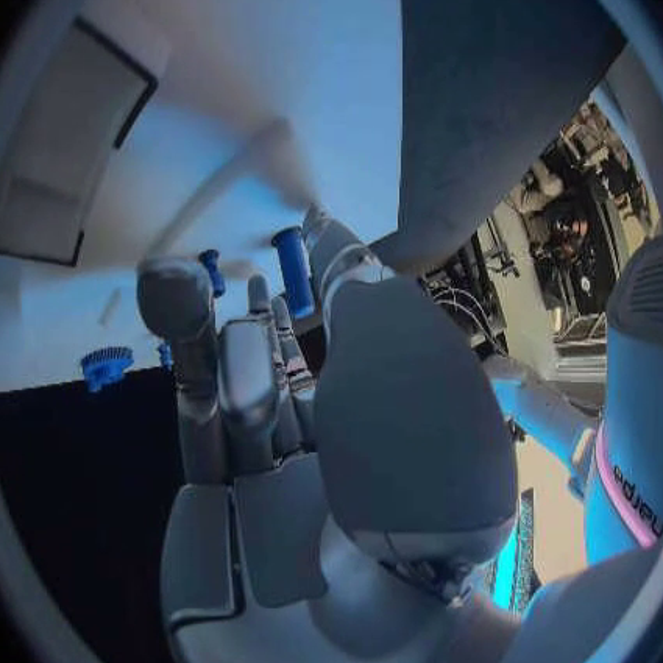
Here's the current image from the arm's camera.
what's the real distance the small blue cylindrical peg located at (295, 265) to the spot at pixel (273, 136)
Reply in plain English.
The estimated distance from the spot at pixel (273, 136) to the small blue cylindrical peg located at (295, 265) is 0.061 m.
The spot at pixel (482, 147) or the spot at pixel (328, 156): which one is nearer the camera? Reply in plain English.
Comparing the spot at pixel (482, 147) with the spot at pixel (328, 156), the nearer to the camera is the spot at pixel (328, 156).
